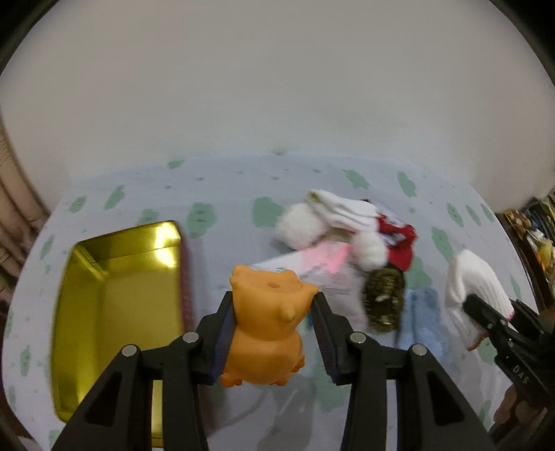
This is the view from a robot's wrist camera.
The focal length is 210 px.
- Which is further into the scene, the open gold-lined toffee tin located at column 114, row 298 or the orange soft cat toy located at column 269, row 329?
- The open gold-lined toffee tin
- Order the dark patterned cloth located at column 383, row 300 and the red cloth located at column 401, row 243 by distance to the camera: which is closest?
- The dark patterned cloth
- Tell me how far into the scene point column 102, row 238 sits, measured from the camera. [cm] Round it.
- About 20 centimeters
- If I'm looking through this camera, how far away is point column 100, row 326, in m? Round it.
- About 0.17 meters
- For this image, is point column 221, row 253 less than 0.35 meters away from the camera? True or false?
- True
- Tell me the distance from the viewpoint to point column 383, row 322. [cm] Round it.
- About 17 centimeters
